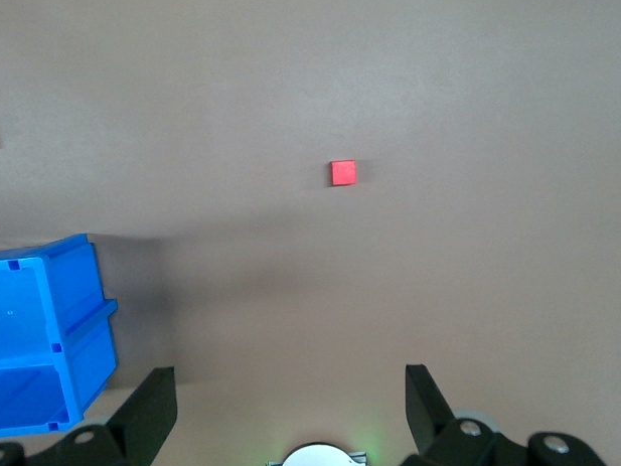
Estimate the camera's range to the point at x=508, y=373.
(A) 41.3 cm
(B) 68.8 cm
(B)
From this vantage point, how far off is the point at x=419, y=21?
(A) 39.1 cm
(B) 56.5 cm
(B)
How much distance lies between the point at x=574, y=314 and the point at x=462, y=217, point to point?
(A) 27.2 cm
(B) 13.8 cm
(A)
